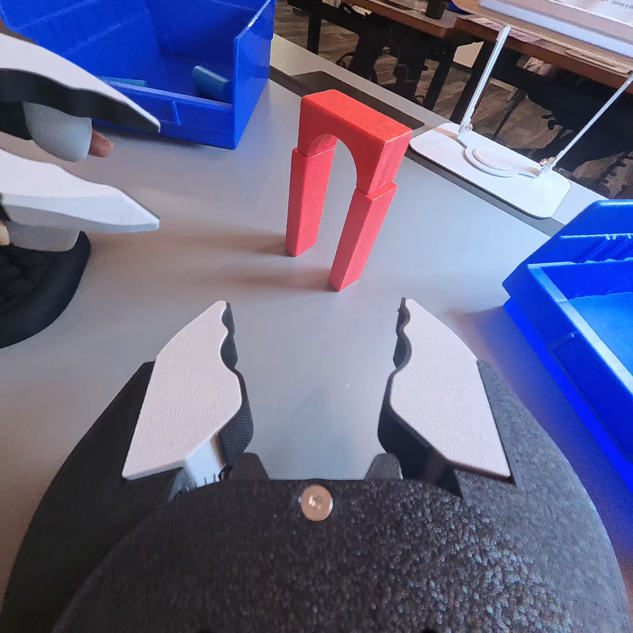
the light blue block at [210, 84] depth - 37.3 cm.
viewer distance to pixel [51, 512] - 5.2 cm.
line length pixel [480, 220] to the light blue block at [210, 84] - 41.0 cm.
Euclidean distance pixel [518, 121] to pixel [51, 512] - 399.1 cm.
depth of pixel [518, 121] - 273.4 cm.
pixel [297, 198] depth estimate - 20.2 cm.
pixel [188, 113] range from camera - 28.9 cm.
